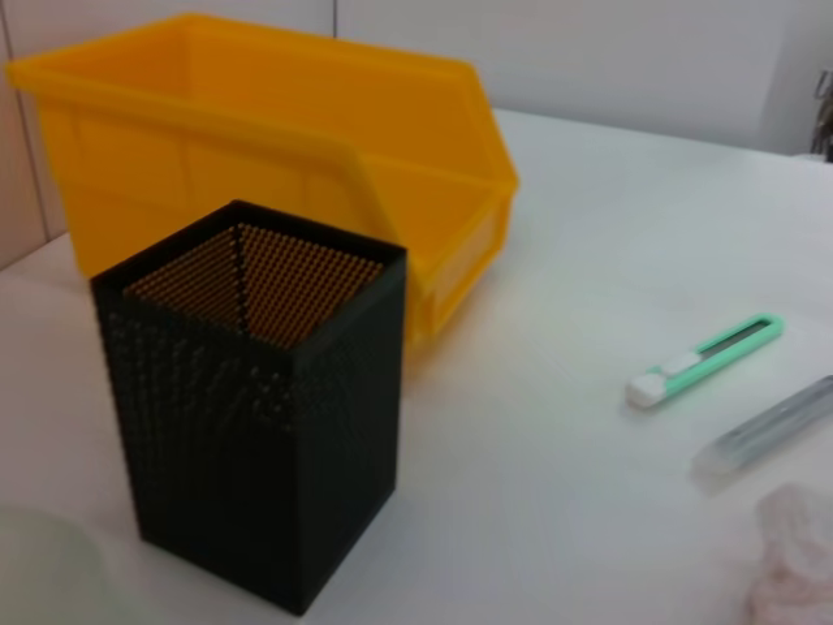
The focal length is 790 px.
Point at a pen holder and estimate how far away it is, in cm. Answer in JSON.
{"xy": [260, 442], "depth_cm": 23.1}
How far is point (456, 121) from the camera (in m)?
0.428
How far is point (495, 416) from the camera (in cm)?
36.3
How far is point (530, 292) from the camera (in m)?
0.459
